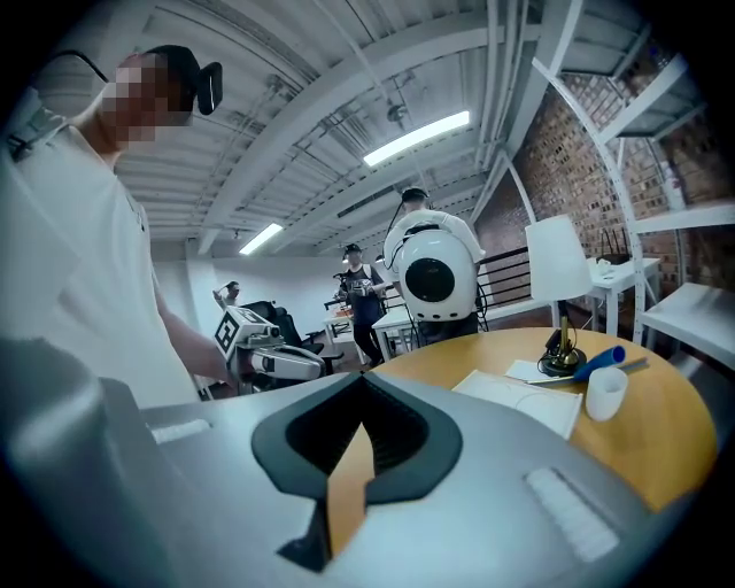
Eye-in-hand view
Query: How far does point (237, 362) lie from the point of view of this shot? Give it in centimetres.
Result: 21.1
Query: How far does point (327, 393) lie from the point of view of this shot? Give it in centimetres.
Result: 7.5
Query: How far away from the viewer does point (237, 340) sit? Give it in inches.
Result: 8.7
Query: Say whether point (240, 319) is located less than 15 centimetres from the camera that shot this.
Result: No.
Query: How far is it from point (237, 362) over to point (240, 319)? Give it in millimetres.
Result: 65
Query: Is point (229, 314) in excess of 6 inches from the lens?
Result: Yes.
